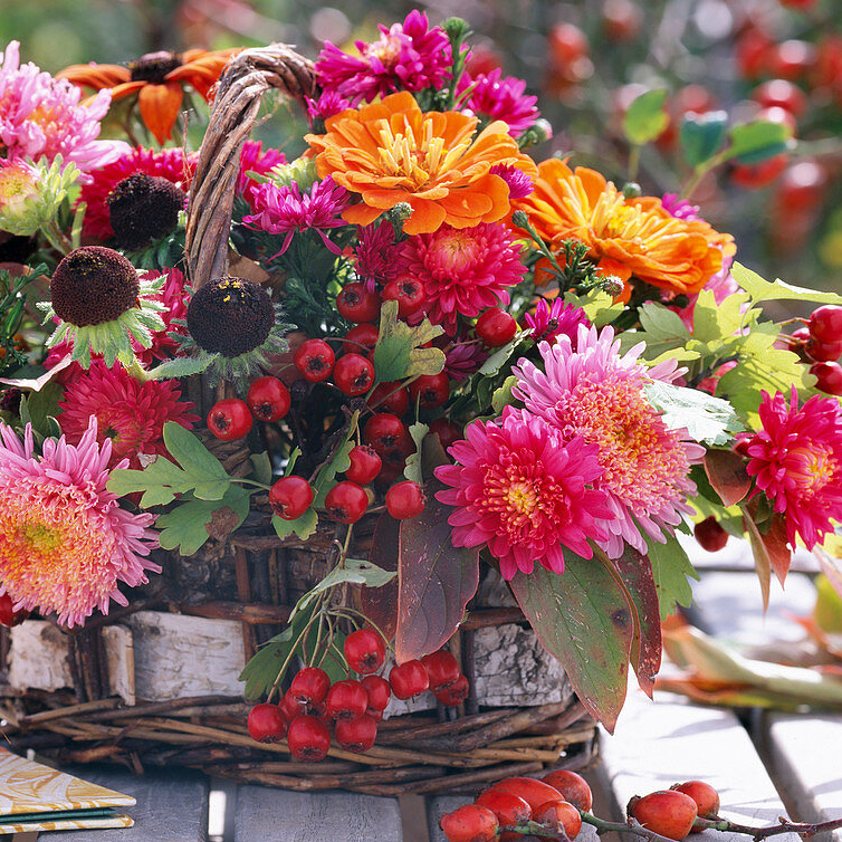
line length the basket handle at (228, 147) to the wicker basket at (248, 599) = 16.8 centimetres
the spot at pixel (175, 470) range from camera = 58.5 centimetres
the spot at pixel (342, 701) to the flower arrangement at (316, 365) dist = 12.1 centimetres
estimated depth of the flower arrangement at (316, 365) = 59.3 centimetres
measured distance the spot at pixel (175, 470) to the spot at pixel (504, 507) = 11.6 centimetres
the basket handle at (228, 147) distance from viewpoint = 59.9 centimetres
